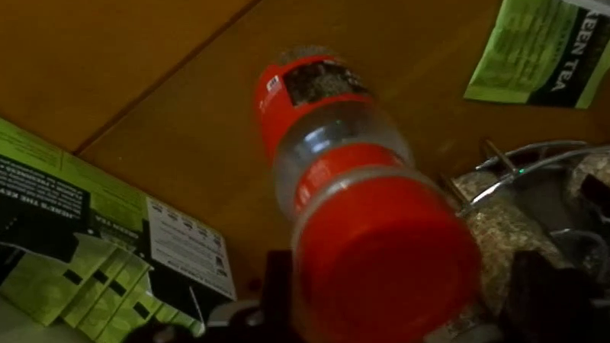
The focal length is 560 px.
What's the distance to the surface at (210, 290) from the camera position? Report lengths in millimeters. 254
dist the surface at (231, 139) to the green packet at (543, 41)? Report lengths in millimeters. 162
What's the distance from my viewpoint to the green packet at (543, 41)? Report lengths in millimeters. 282
